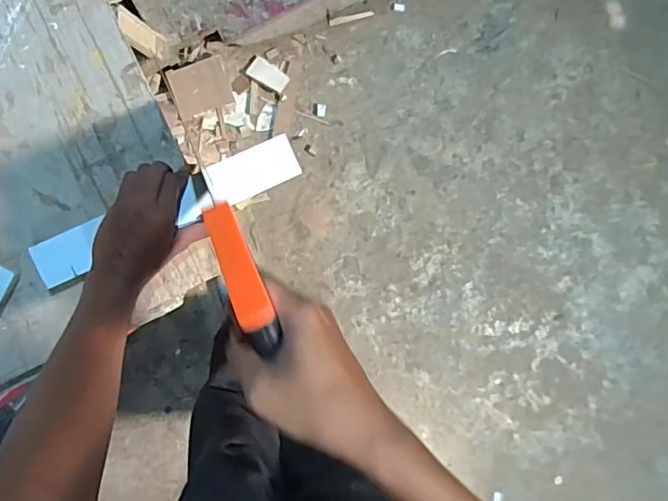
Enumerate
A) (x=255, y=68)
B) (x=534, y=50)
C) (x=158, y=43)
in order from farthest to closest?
(x=534, y=50) > (x=255, y=68) > (x=158, y=43)

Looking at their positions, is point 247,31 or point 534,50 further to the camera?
point 534,50

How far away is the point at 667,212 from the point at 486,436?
2.325 ft

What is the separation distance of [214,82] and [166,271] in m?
0.721

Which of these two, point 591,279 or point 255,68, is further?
point 591,279

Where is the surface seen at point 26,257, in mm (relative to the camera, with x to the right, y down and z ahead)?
(-326, 8, 522)

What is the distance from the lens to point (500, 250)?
136.1 cm

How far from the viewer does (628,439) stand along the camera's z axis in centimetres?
146.2

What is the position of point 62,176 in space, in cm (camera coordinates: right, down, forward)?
(-29.1, -7.8, 52.6)

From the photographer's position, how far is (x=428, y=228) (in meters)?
1.320

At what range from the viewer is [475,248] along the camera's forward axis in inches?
53.11

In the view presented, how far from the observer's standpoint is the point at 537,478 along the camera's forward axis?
1426 mm

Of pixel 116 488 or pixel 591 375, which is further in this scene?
pixel 591 375

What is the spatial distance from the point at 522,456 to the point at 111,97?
129.8 cm

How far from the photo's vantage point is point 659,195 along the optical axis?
140.9 centimetres

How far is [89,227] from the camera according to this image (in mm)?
517

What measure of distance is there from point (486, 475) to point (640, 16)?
1.177 m

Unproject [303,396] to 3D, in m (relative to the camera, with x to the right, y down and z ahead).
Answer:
(-0.020, 0.087, 0.327)

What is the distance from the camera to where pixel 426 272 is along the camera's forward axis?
4.368 feet

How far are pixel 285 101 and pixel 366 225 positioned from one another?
358 mm

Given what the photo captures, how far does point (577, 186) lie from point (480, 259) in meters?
0.304

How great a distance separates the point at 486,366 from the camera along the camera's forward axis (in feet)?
4.498

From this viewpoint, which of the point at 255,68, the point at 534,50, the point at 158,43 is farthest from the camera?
the point at 534,50
